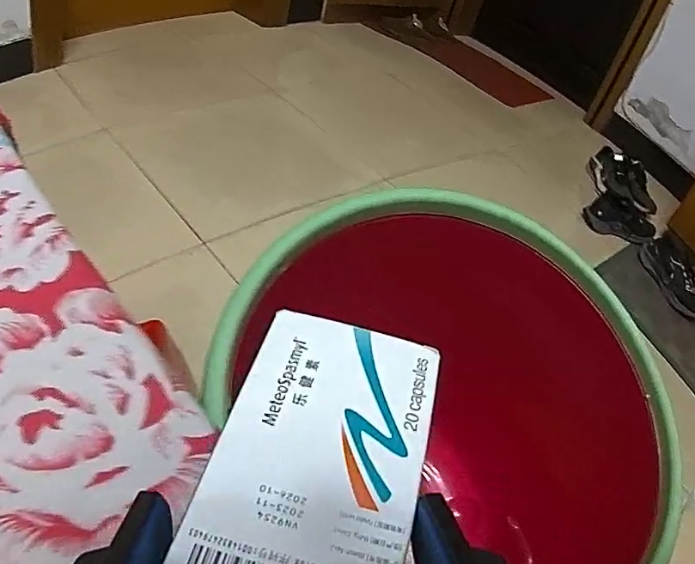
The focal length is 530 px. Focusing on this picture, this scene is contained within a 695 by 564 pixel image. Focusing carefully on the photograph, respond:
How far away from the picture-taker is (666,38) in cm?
165.6

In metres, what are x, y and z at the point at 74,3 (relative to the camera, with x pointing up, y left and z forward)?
(1.005, 0.886, 1.458)

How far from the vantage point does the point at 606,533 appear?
0.814 feet

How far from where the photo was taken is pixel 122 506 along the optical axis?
0.127 m

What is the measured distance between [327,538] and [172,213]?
3.320 feet

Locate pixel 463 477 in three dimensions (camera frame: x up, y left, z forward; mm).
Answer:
(-166, -104, 429)

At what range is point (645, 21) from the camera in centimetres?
168.9

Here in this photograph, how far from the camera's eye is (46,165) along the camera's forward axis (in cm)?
106.0

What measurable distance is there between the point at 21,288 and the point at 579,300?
28.8 centimetres

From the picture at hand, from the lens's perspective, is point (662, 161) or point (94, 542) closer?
point (94, 542)

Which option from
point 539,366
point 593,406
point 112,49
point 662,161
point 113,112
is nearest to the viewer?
point 593,406

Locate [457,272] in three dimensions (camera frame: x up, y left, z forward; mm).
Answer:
(7, -68, 322)

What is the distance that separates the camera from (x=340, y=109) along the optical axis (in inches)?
58.81

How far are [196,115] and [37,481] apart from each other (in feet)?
4.330

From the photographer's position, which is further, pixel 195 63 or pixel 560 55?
pixel 560 55

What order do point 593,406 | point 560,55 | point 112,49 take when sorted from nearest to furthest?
point 593,406 < point 112,49 < point 560,55

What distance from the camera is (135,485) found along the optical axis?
0.133 m

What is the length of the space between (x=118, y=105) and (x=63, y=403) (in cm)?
136.1

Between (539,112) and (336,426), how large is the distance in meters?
2.117

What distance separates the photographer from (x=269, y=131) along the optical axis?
1.324 meters

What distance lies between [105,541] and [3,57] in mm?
1659

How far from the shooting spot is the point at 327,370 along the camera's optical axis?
13.5cm

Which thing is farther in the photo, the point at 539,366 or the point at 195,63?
the point at 195,63
